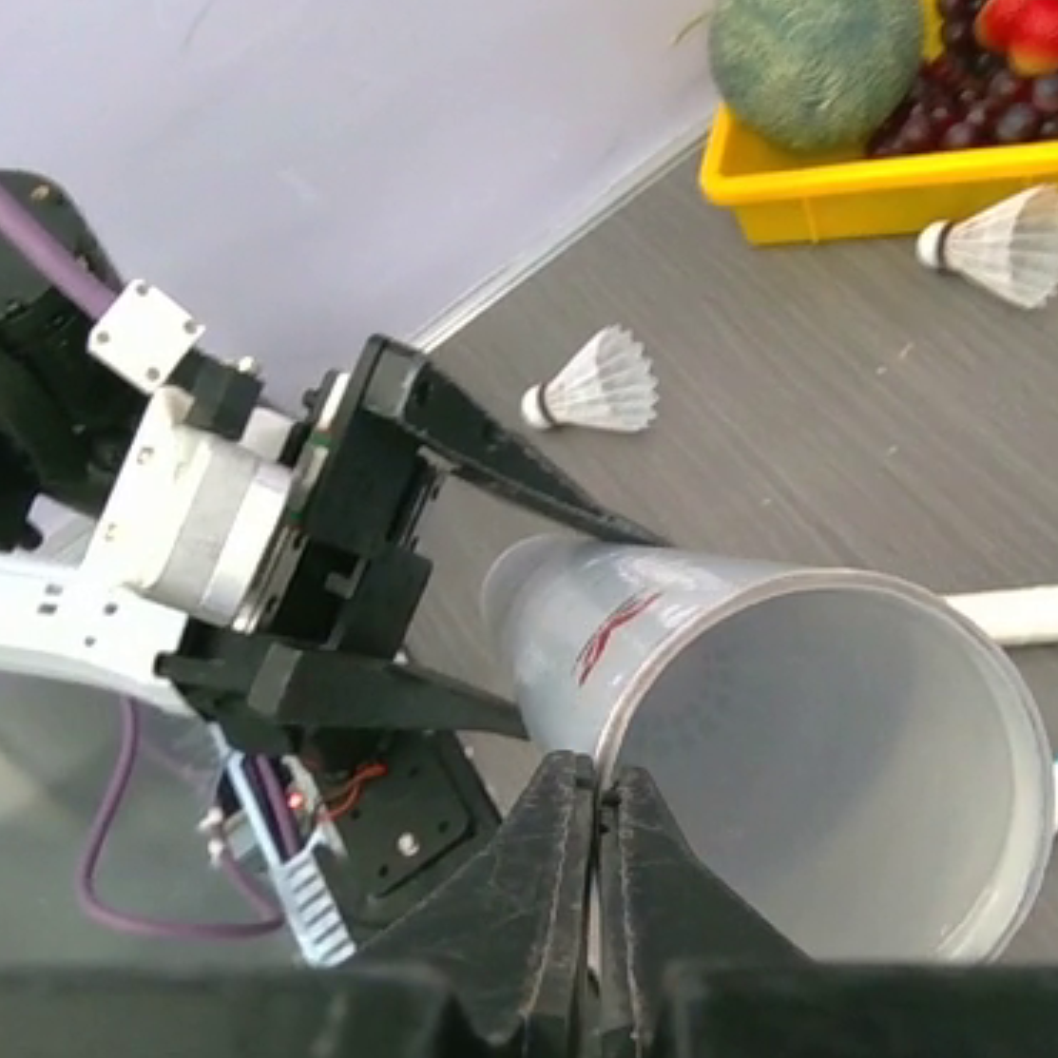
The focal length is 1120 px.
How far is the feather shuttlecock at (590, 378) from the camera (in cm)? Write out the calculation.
Real span ≈ 4.8 cm
Endpoints: (590, 343), (590, 426)
Apparent span = 426 - 343 = 83 px
Distance from the camera = focal length × real span / apparent span = 1120 × 4.8 / 83 = 64.8 cm
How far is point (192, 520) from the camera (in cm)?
25.7
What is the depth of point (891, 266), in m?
0.662
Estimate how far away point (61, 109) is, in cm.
63.1
